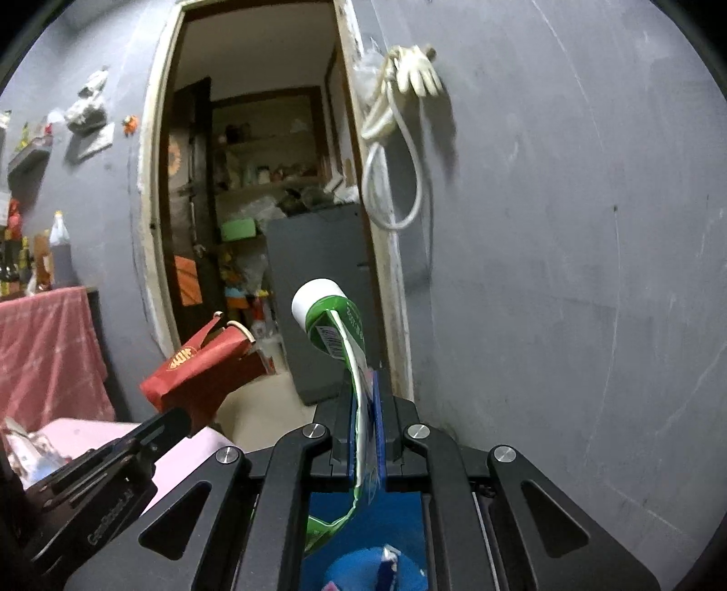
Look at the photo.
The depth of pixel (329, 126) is 69.2 in.
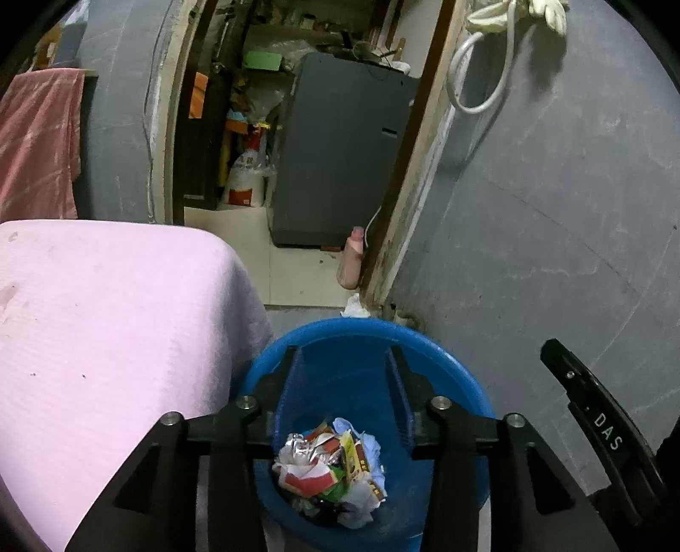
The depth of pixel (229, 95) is 39.2 in.
